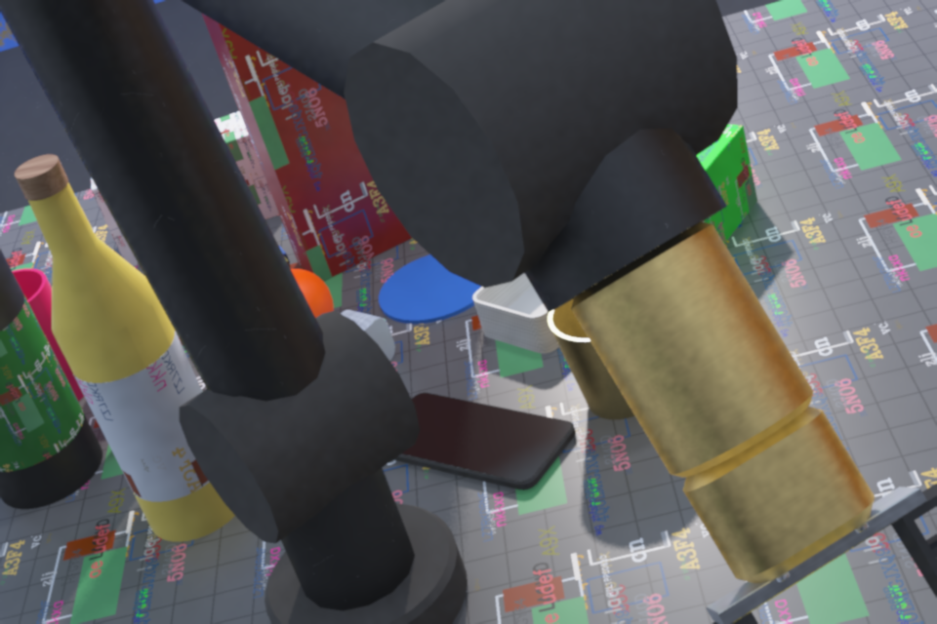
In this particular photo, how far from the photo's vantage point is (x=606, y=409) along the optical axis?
3.733 ft

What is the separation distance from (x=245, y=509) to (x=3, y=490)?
37.1 cm

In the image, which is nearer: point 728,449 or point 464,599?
point 728,449

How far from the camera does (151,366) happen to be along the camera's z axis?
1083mm

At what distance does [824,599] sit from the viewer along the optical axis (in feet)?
3.11

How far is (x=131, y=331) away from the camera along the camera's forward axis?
1.06 meters

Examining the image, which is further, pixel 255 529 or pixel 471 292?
pixel 471 292

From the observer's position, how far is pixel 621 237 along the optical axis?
551mm

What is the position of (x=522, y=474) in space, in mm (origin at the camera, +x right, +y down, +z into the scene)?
(38, 114, 1107)

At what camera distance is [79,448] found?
4.082 ft

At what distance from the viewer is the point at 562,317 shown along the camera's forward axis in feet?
3.75

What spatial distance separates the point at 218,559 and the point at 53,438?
18.6 centimetres

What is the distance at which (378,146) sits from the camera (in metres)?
0.59

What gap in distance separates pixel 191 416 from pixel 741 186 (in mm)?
562

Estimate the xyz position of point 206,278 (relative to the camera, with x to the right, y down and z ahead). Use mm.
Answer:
(-148, -19, 890)

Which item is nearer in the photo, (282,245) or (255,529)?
(255,529)

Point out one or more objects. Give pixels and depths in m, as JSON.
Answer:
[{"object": "bottle", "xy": [123, 360], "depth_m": 1.071}, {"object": "phone", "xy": [485, 441], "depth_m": 1.149}]

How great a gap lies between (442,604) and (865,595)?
0.854ft
